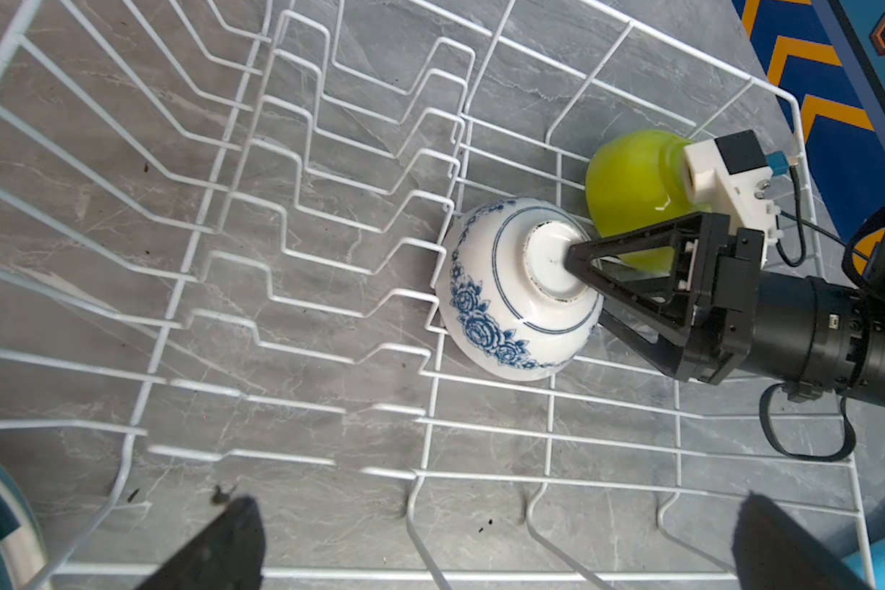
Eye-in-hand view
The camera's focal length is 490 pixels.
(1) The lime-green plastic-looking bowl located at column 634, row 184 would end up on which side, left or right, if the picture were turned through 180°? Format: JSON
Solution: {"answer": "left"}
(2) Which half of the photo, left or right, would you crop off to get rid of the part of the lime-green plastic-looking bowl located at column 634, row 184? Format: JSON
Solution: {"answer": "right"}
